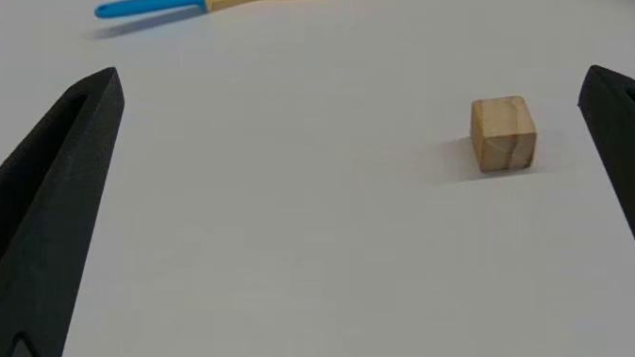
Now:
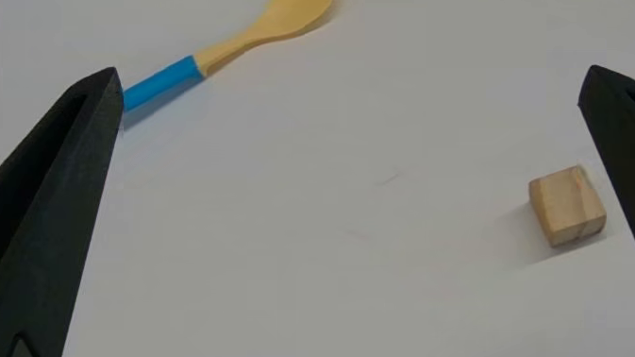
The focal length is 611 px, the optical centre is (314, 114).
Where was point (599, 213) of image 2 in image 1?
[529, 130]
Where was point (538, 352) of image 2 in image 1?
[449, 248]
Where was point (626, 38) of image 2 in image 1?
[585, 43]
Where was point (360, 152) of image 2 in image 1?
[328, 81]
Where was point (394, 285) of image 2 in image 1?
[327, 178]
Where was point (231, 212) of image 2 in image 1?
[193, 105]
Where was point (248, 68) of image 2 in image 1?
[249, 12]
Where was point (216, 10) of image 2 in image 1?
out of view
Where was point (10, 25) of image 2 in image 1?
out of view
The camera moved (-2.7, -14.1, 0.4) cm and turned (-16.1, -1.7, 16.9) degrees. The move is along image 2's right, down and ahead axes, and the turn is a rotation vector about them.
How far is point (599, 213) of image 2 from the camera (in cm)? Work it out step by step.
Match in image 1: (529, 130)
Lens distortion: small
With the camera's turn undone = (529, 130) rotated by (16.1, 1.7, -16.9) degrees = (529, -115)
Shift in y = -115 - 213 = -328 px
Pixels from centre = -115 - 114 = -229 px
Depth = (focal length * move down - pixels from centre * move ahead) / shift = (611 * (-14.1) - (-229) * 0.4) / (-328) = (-8615.1 - (-91.6)) / (-328) = -8523.5 / (-328) = 26.0 cm
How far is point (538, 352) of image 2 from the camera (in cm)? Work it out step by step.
Match in image 1: (449, 248)
Lens distortion: small
With the camera's turn undone = (449, 248) rotated by (16.1, 1.7, -16.9) degrees = (474, 30)
Shift in y = 30 - 352 = -322 px
Pixels from centre = 30 - 114 = -84 px
Depth = (focal length * move down - pixels from centre * move ahead) / shift = (611 * (-14.1) - (-84) * 0.4) / (-322) = (-8615.1 - (-33.6)) / (-322) = -8581.5 / (-322) = 26.7 cm
